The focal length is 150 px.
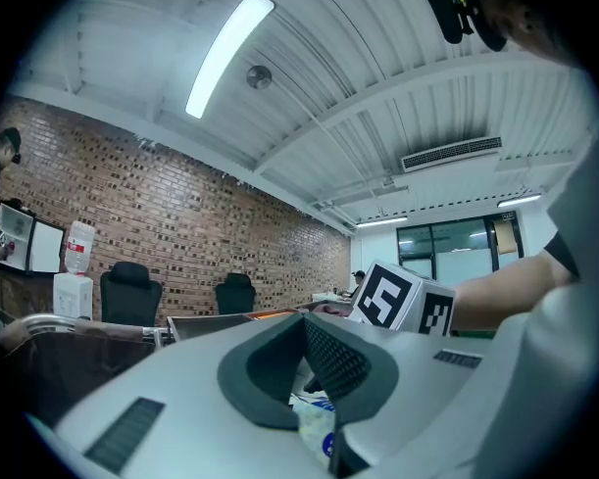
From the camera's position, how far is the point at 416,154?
173.6 cm

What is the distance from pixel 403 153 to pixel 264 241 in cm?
311.2

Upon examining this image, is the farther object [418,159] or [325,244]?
[325,244]

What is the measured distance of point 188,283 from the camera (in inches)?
71.61

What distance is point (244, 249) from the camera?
2.552 meters

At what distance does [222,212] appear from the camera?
2.302m

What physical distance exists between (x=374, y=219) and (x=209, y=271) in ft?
16.860

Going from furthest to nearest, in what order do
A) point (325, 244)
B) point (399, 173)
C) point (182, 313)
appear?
point (325, 244) → point (399, 173) → point (182, 313)

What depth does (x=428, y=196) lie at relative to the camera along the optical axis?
3.120 m

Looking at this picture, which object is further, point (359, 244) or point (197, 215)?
point (359, 244)

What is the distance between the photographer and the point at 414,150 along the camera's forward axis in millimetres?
1933

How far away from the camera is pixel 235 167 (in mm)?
2510

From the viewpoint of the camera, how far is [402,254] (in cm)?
445.1

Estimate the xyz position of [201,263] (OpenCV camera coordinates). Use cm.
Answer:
(-147.0, 35.9, 199.1)

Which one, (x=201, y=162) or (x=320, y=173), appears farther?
(x=320, y=173)

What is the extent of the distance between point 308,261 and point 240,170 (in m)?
2.639

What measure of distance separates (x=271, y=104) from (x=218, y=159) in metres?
1.318

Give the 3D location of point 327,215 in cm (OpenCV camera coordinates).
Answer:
(89.8, -74.6, 456.5)

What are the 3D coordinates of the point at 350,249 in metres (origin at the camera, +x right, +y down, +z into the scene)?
(1.973, 0.387, 5.520)

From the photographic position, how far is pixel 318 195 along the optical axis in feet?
12.803

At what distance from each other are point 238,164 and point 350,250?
15.457 ft

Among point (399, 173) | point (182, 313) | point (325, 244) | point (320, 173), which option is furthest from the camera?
point (325, 244)

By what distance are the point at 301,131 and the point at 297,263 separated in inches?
108.10
